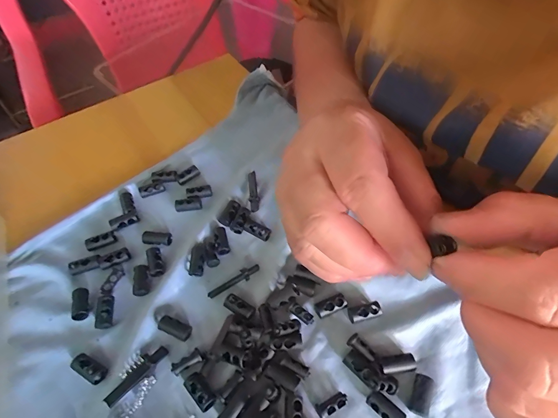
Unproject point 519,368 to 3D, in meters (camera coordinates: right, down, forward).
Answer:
(0.067, 0.045, 0.090)

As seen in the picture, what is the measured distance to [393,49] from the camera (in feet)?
0.648

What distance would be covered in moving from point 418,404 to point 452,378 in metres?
0.026

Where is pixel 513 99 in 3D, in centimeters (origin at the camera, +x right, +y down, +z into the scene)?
(11.0, -5.1, 15.1)

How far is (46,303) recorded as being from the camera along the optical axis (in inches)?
7.88

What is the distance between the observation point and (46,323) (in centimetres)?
19.3

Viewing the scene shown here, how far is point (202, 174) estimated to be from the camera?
10.05 inches

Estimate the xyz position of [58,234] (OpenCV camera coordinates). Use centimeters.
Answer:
(-15.6, 1.8, 22.7)

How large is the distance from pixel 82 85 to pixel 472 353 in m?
1.185

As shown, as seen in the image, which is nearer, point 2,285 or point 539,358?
point 539,358

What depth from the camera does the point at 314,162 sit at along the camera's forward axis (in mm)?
145

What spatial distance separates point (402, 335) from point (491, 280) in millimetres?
94

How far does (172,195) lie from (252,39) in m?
0.775

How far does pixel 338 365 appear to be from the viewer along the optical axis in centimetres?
17.5

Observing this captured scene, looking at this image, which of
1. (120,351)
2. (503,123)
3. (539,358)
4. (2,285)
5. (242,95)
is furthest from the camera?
(242,95)

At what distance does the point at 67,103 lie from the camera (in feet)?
3.287

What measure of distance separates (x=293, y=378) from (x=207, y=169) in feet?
0.544

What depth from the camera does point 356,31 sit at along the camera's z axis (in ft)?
0.723

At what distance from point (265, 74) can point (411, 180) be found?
0.663 feet

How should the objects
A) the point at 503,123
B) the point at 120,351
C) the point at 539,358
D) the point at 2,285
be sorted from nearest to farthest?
the point at 539,358 < the point at 503,123 < the point at 120,351 < the point at 2,285

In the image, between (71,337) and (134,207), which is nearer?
(71,337)

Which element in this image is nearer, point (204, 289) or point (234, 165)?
point (204, 289)

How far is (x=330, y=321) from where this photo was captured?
18.9cm
